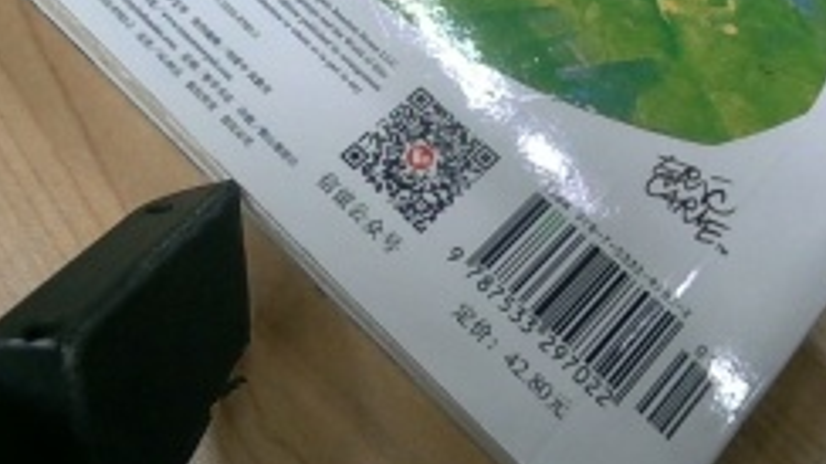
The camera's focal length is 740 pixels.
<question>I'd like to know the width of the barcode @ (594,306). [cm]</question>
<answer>1.1</answer>
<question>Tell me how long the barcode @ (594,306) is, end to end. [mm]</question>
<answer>23</answer>
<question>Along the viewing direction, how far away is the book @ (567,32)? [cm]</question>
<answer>9.8</answer>
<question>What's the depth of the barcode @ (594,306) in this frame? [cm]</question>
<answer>8.6</answer>
